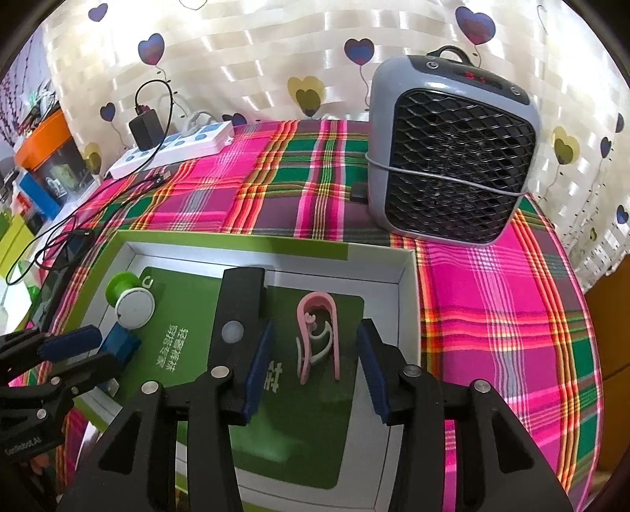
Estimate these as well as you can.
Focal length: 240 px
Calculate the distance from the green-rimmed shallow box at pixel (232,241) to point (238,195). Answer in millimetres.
98 mm
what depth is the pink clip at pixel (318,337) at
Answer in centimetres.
The pink clip at pixel (318,337) sits about 13.3 cm away.
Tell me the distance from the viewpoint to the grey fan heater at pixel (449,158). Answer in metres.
Maybe 0.113 m.
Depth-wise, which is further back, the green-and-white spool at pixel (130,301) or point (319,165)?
Point (319,165) is the more distant one.
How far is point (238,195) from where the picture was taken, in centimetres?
I'd estimate 22.7 cm.
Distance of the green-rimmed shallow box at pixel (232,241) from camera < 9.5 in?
yes
